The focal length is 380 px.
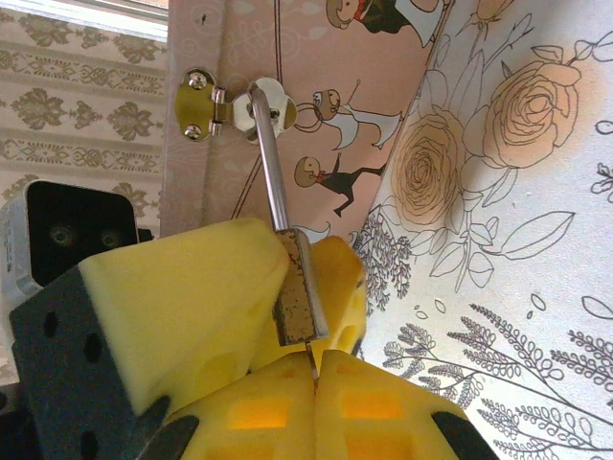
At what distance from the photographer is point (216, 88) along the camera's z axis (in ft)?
0.361

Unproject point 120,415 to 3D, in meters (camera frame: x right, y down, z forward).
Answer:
(-0.032, 0.032, 0.064)

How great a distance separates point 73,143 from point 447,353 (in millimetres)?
679

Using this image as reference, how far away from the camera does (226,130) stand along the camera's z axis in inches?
4.77

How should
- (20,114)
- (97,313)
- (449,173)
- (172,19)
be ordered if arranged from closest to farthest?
(97,313), (172,19), (449,173), (20,114)

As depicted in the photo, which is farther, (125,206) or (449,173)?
(125,206)

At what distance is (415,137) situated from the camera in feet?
0.446

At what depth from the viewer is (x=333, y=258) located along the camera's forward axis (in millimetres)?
112

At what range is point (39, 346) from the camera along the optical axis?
82 mm

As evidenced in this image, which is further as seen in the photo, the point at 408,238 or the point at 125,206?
the point at 125,206

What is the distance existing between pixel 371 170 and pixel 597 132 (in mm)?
83

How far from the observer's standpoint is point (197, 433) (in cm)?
5.9

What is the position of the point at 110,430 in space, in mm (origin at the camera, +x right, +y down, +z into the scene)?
(-35, 35, 65)

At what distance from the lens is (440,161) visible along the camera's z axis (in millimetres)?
123

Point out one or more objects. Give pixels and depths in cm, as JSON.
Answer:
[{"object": "padlock", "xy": [300, 287], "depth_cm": 8.8}, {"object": "thin key", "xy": [312, 362], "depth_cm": 8.3}, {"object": "hasp", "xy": [271, 93], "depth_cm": 11.7}]

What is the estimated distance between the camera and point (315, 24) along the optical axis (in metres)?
0.111

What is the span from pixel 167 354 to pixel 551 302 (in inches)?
3.27

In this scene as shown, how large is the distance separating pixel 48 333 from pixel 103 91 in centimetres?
67.6
